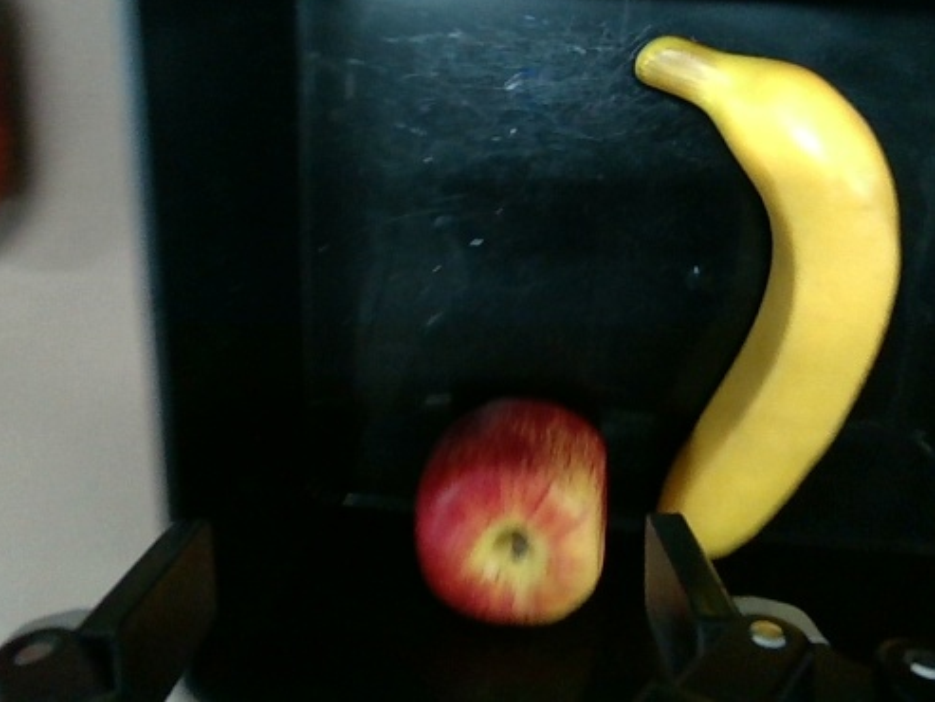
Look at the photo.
Measuring distance in pixels from the image's bottom edge, which of the apple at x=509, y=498 or the long yellow banana is closer?

The apple.

If a divider is placed between the apple and the long yellow banana, on which side of it in the image does the long yellow banana end up, right or left?

Right.

If crop_x is updated from the apple's center x to the long yellow banana's center x, does the crop move toward the left or right?

Right.

Scanning the photo bottom row first and moving up, which gets encountered earlier, the apple or the long yellow banana?

The apple.

